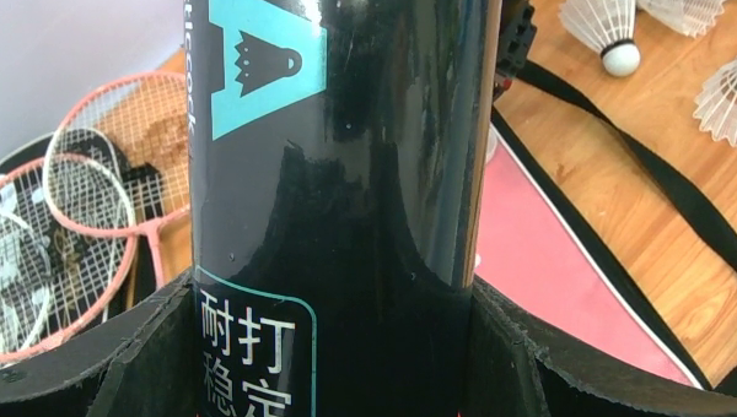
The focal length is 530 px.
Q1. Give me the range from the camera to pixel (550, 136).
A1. The camera is 0.439 metres from pixel (550, 136).

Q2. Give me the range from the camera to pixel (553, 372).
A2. The camera is 0.081 metres from pixel (553, 372).

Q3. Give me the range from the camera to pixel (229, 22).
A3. The camera is 0.087 metres from pixel (229, 22).

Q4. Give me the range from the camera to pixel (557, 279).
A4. The camera is 0.360 metres from pixel (557, 279).

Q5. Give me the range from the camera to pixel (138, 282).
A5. The camera is 0.463 metres from pixel (138, 282).

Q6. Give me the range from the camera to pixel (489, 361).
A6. The camera is 0.108 metres from pixel (489, 361).

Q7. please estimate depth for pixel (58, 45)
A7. Around 0.604 metres.

